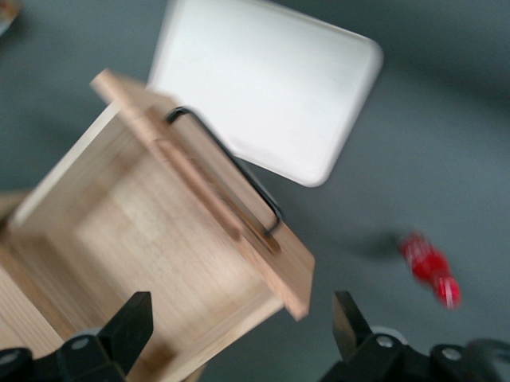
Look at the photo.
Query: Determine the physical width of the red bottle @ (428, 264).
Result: Around 4.8 cm.
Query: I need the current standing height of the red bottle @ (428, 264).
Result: Around 18.3 cm.
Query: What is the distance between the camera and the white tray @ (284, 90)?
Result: Around 55.5 cm.
